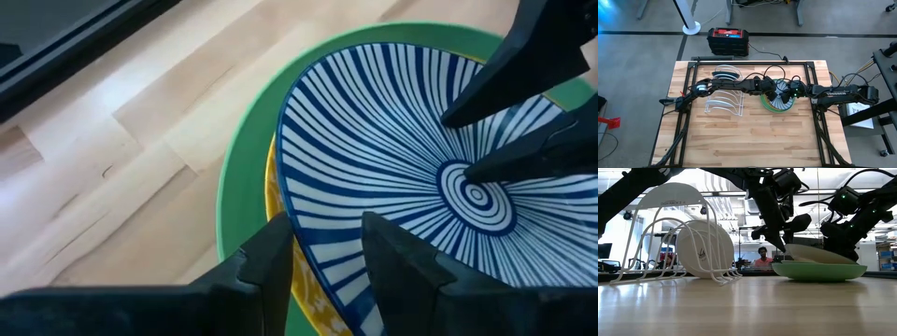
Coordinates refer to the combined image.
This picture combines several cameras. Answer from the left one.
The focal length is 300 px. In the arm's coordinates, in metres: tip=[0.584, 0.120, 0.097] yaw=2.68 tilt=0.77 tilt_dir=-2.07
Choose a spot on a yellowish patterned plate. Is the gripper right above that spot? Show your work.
Yellowish patterned plate: pixel (304, 286)
Spot straight below the gripper: (323, 238)
Gap right in the image ~ -0.009 m
Gap up in the image ~ -0.020 m
Image right, in the arm's axes = (cos(yaw), sin(yaw)) = (cos(2.68), sin(2.68)) = (-0.895, 0.445)
Image up, in the arm's axes = (-sin(yaw), cos(yaw)) = (-0.445, -0.895)
Move = gap right * image right + gap up * image up = -0.009 * (-0.895, 0.445) + (-0.020) * (-0.445, -0.895) = (0.017, 0.014) m
Goal = tip + move = (0.584, 0.120) + (0.017, 0.014) = (0.601, 0.134) m
Length of the move = sqrt(0.017**2 + 0.014**2) = 0.022 m
Lined up (within 0.02 m)? 0.022 >= 0.02, so no
